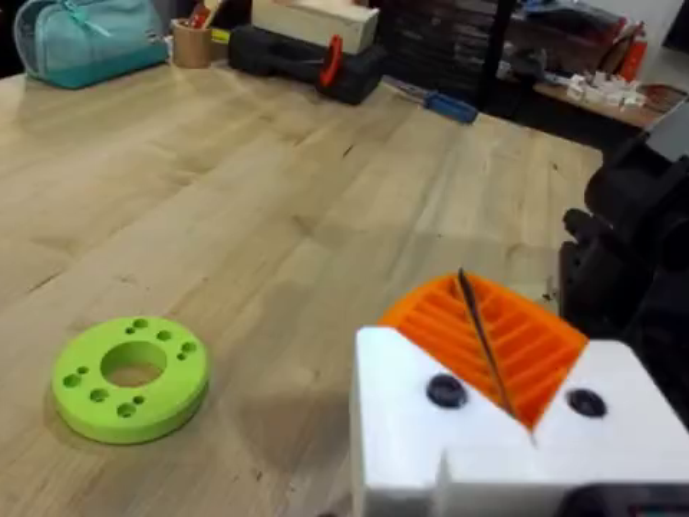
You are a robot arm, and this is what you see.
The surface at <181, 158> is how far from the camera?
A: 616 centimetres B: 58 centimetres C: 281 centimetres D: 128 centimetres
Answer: B
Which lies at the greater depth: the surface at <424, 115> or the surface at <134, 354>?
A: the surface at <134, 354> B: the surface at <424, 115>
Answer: B
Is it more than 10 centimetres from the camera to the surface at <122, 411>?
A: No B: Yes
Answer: B
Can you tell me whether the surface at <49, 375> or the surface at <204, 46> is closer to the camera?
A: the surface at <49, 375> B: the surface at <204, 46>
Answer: A
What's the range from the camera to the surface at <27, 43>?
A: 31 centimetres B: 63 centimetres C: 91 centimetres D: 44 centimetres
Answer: B
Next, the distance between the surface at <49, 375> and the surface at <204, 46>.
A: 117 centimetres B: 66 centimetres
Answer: B
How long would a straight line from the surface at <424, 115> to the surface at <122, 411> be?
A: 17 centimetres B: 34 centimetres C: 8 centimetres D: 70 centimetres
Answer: D
